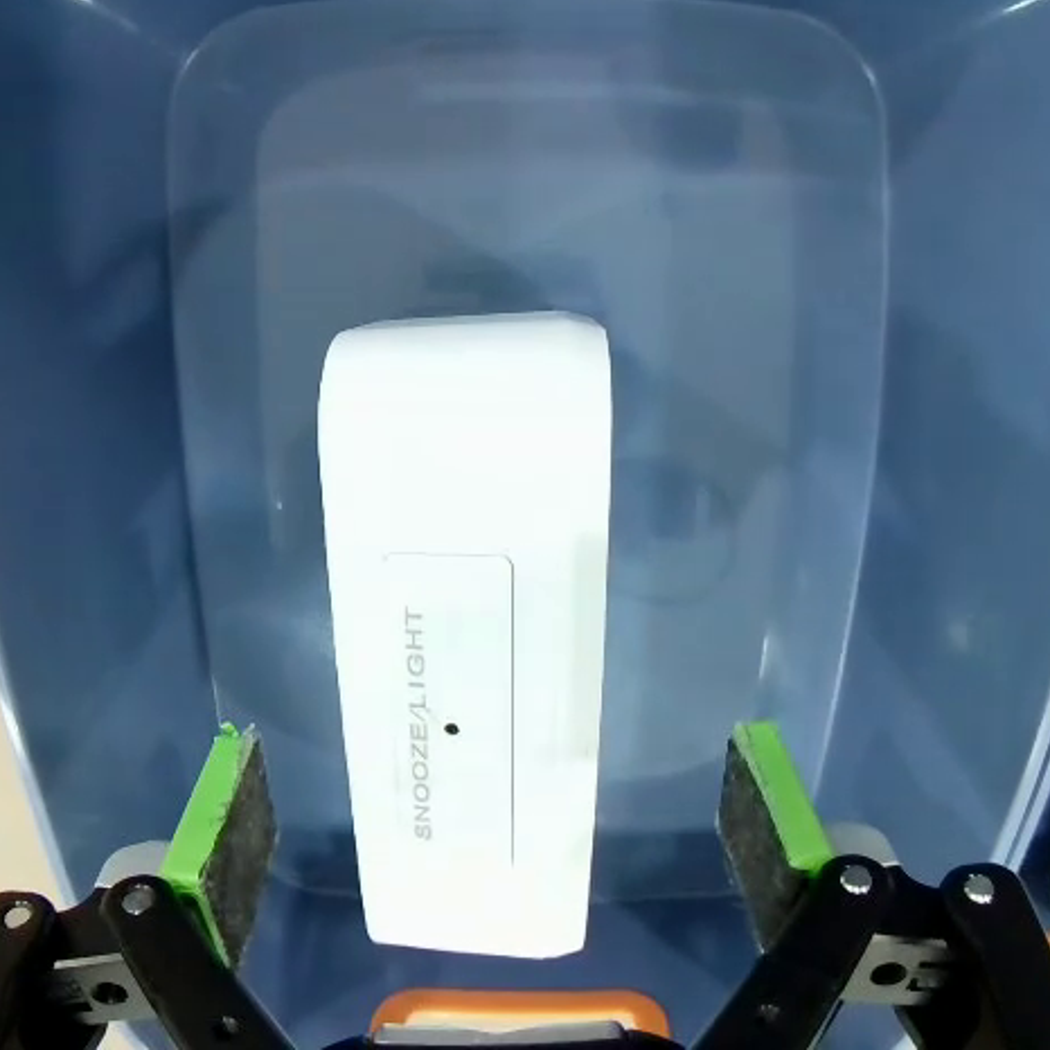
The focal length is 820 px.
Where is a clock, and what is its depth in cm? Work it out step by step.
Position in the image: (467, 623)
Edge pixels: (334, 636), (602, 636)
Span in the image = 602 - 334 = 268 px
Physical span ≈ 4.5 cm
Distance from the camera = focal length · physical span / span in the image = 820 · 4.5 / 268 = 13.8 cm
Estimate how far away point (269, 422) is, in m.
0.203
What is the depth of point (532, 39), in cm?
17.1
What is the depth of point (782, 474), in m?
0.199
